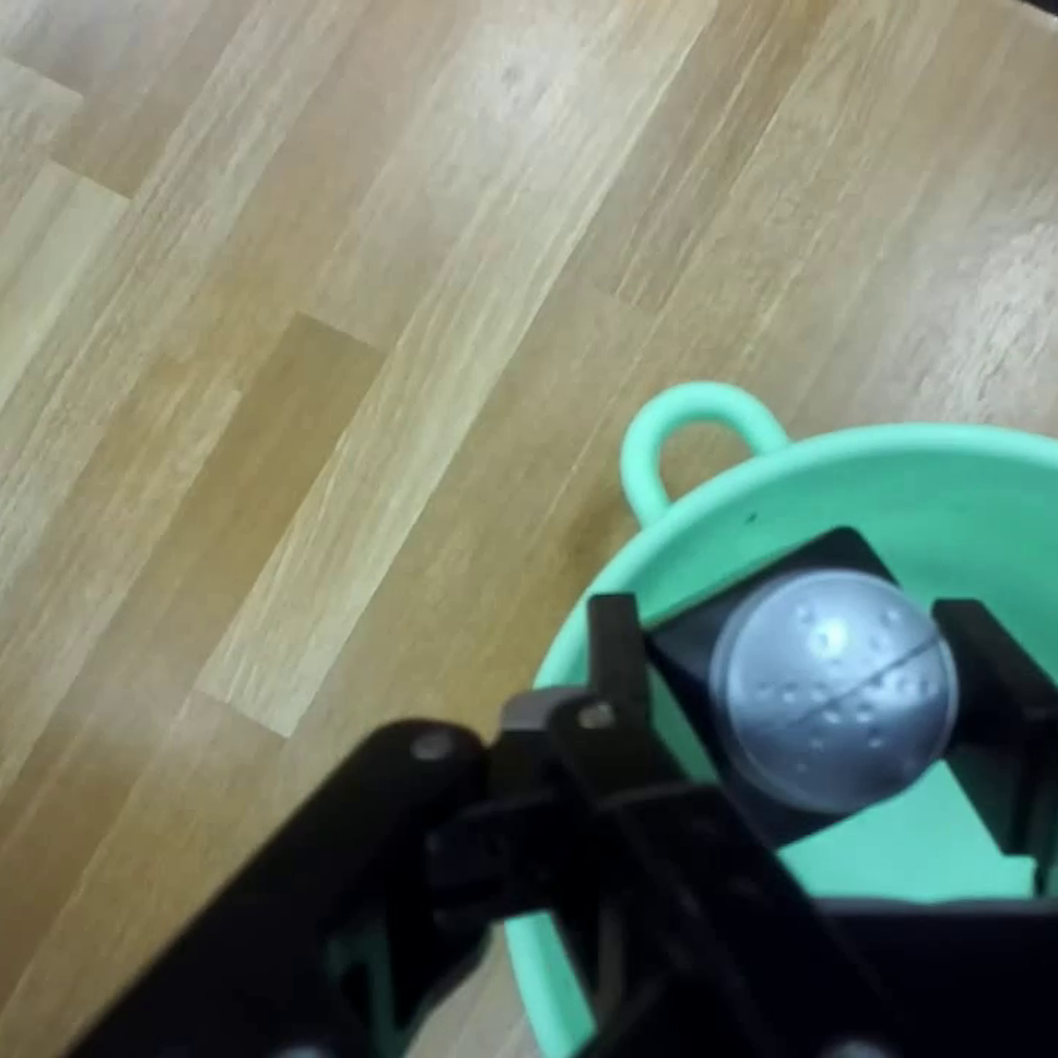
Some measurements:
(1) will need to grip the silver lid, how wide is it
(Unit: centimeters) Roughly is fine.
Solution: about 3 cm
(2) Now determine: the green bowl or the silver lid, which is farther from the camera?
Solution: the green bowl
